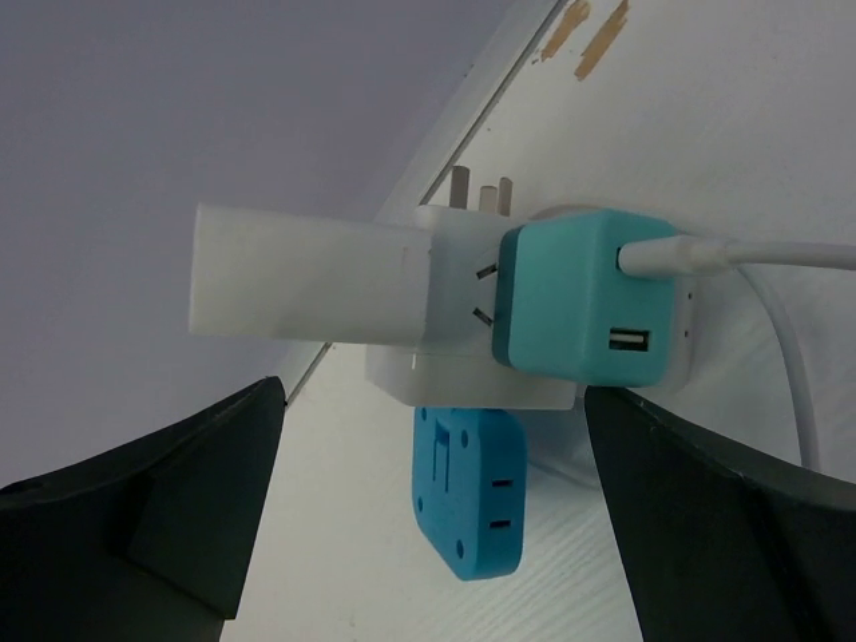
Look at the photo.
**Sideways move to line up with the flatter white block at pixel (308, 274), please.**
28 millimeters to the left.

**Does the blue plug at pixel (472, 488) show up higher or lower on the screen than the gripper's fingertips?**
The blue plug at pixel (472, 488) is lower in the picture.

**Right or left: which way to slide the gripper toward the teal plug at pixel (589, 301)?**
Confirmed: right.

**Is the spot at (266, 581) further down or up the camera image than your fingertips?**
The spot at (266, 581) is further down in the camera image.

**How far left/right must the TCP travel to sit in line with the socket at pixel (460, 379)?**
Just about 8 millimeters to the right.

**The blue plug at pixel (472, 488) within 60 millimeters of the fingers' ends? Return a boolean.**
true

